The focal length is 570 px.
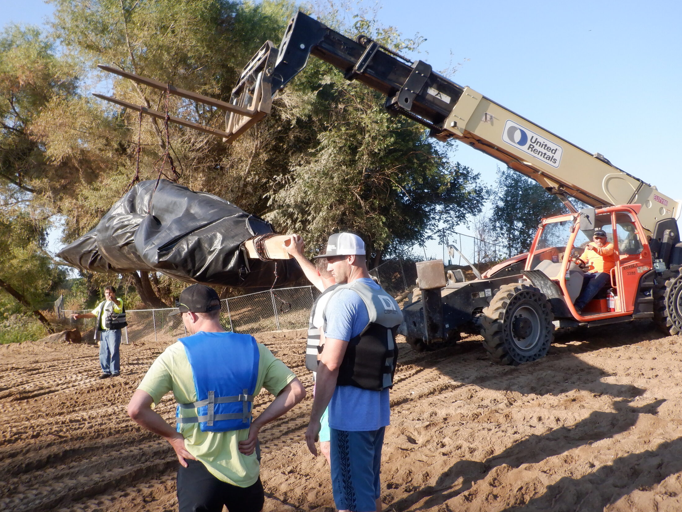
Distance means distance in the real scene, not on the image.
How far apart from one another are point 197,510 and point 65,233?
19.9 metres

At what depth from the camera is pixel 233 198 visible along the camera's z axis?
1862 centimetres

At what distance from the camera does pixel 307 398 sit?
24.3 feet

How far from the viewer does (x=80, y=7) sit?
1838 cm

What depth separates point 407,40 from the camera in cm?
1719

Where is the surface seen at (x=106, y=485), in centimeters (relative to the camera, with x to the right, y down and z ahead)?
(-192, 187, 461)

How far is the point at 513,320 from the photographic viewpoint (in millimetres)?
7923

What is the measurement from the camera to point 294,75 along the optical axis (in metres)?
6.85

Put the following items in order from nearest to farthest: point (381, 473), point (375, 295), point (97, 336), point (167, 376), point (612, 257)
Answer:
point (167, 376), point (375, 295), point (381, 473), point (612, 257), point (97, 336)

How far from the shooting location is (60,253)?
563cm

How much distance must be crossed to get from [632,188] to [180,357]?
908 centimetres

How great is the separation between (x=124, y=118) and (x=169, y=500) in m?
17.2

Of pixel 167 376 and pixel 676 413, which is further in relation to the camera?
pixel 676 413

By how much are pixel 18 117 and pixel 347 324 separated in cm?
2253

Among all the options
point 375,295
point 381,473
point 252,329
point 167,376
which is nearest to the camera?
point 167,376

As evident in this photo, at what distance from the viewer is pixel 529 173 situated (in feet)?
29.1

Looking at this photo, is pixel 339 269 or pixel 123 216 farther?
pixel 123 216

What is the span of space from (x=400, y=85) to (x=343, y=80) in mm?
9316

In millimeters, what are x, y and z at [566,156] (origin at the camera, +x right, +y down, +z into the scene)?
(3523, -1545, 8817)

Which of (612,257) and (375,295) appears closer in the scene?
(375,295)

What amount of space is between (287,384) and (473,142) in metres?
6.49

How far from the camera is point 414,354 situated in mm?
9436

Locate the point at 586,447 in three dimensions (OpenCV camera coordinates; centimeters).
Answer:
(201, 156, 462)
